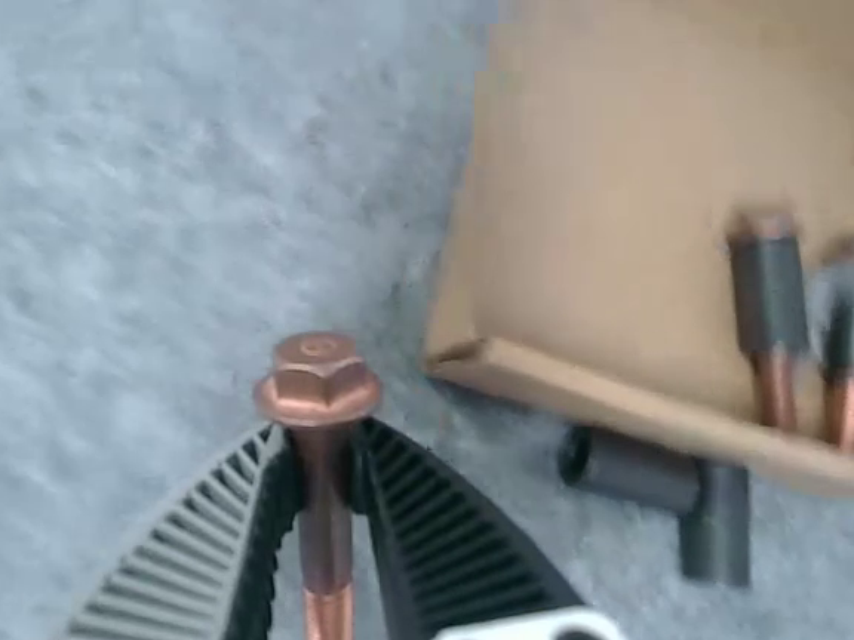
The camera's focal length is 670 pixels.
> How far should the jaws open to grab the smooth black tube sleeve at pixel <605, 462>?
0.016 m
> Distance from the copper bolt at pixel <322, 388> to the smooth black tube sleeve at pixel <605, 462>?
0.095 m
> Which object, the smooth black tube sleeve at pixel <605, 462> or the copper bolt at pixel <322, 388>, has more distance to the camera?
The smooth black tube sleeve
